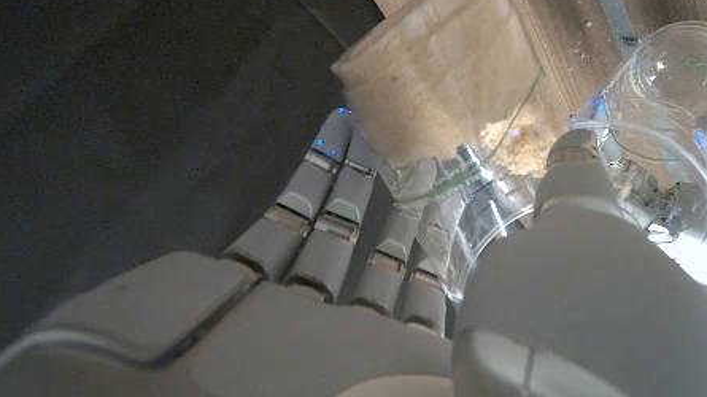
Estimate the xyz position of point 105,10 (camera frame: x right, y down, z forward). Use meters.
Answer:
(-0.232, -0.165, 0.396)

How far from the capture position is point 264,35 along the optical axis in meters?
0.463

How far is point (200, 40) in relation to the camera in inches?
16.94

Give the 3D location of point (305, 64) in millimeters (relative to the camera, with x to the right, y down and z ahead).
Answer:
(-56, -158, 482)

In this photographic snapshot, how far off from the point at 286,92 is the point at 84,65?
0.186 metres

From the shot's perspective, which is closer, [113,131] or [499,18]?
[499,18]

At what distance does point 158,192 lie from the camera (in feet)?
1.274

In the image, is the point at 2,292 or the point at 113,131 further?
the point at 113,131

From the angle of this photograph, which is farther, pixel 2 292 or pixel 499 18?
pixel 2 292

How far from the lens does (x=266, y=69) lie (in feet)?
1.501

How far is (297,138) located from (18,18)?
24.9 cm

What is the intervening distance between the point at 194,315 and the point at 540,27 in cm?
46.5

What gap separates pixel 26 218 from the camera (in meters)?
0.345

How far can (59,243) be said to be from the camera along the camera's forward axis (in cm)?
35.1

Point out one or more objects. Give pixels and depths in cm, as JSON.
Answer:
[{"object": "sugar", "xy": [442, 78], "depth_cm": 9.3}]

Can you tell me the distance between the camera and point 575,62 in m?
0.400

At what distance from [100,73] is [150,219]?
134mm

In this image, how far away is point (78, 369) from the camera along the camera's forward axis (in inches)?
2.22
